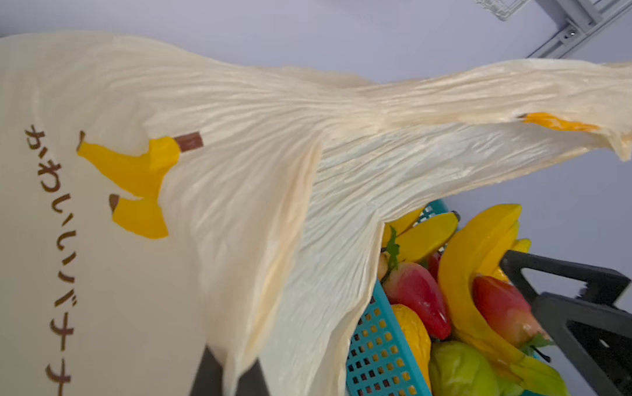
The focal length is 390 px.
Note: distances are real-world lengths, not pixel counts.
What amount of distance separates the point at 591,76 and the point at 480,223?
1.187 ft

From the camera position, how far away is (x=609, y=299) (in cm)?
34.9

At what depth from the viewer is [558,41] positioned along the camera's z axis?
778mm

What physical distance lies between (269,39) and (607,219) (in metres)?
0.606

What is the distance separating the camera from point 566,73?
6.85 inches

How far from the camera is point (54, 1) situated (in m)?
0.358

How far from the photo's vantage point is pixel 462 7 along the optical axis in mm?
630

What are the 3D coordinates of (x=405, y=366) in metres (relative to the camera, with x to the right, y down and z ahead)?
(0.072, 0.134, 0.394)

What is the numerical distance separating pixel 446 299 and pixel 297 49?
1.148ft

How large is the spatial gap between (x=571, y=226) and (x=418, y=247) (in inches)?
16.01

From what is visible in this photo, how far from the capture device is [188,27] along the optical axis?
0.457 metres

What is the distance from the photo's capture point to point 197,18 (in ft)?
1.484

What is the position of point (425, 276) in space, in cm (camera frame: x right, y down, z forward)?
(10.9, 7.3, 46.9)

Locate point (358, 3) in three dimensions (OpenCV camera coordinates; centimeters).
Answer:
(5.6, -25.3, 53.9)

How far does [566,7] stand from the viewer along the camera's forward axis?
2.219 ft

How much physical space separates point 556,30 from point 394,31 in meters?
0.341

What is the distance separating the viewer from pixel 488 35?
2.333 feet
